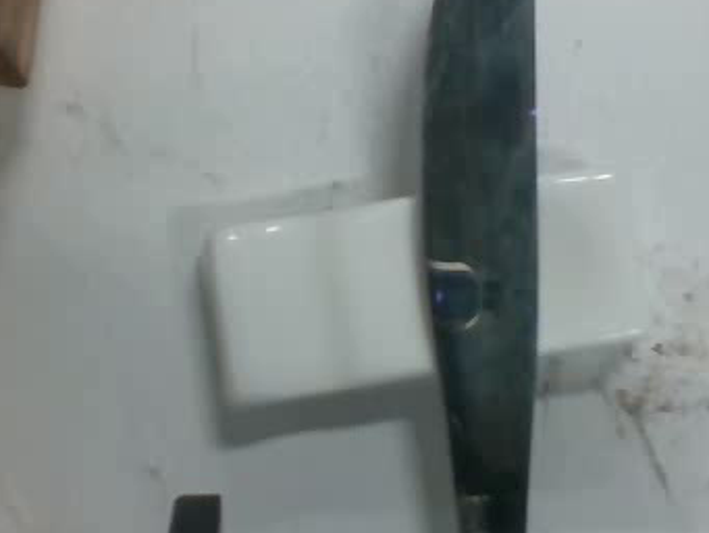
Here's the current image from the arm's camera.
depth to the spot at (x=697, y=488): 0.212 meters.
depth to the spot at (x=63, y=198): 0.214 meters.
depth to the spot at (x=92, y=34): 0.219 meters.
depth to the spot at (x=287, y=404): 0.209 meters.
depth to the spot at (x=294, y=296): 0.200 meters.
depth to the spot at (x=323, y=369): 0.198 meters.
